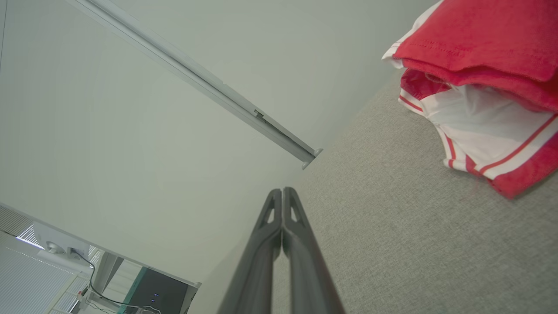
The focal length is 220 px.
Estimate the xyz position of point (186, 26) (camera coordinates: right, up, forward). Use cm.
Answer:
(-25.6, 41.4, 60.1)

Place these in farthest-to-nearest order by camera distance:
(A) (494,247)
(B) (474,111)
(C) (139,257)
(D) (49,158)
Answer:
(C) (139,257)
(D) (49,158)
(B) (474,111)
(A) (494,247)

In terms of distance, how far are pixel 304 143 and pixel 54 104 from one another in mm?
884

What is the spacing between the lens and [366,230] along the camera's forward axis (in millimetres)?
231

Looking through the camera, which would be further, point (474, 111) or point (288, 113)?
point (288, 113)

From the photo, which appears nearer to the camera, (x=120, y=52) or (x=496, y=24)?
(x=496, y=24)

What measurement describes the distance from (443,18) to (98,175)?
1.12m

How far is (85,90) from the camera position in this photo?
694 millimetres

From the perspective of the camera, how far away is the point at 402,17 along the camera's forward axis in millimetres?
590

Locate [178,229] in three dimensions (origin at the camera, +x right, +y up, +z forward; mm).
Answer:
(-467, -272, 1021)

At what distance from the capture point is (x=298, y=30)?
611mm

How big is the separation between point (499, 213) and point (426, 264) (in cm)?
6.4

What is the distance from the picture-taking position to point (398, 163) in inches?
9.72

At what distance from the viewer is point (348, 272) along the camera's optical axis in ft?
0.73

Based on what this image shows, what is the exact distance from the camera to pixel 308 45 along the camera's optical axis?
0.63 meters

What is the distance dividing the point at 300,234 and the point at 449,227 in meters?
0.16

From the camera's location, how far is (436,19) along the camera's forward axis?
0.17m
